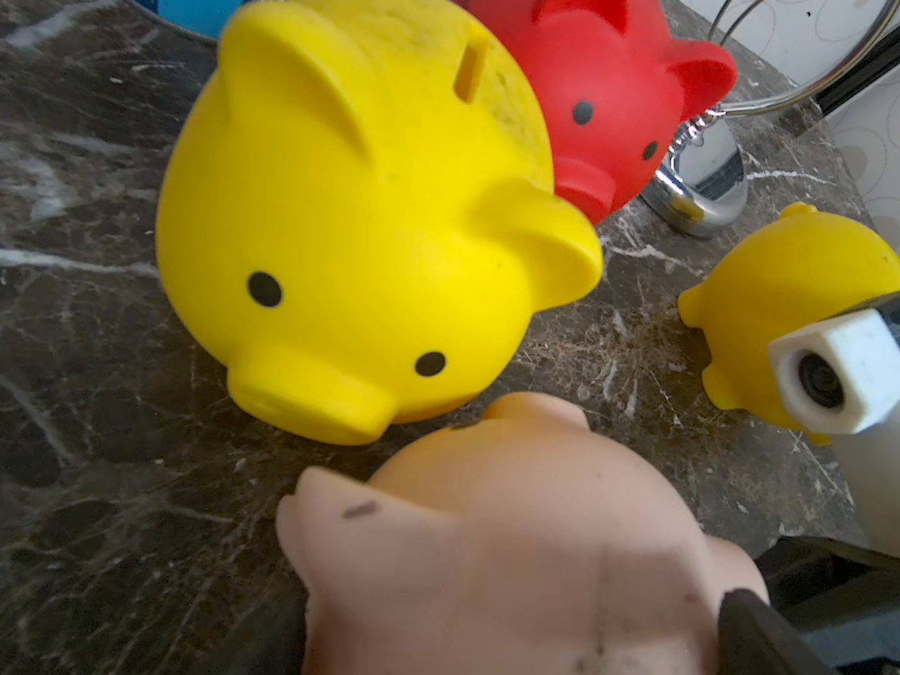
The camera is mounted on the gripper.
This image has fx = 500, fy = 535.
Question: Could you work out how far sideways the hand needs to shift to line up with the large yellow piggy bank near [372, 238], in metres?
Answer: Left: 0.027 m.

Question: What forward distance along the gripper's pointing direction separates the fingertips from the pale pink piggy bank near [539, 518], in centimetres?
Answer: 0.6 cm.

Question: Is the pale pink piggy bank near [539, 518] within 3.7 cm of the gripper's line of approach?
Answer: Yes.

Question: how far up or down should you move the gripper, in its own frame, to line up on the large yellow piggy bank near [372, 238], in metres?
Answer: Up: 0.059 m.

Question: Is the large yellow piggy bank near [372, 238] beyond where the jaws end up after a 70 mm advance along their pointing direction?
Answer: No.

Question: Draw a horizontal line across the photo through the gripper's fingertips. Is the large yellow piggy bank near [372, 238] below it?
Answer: No.

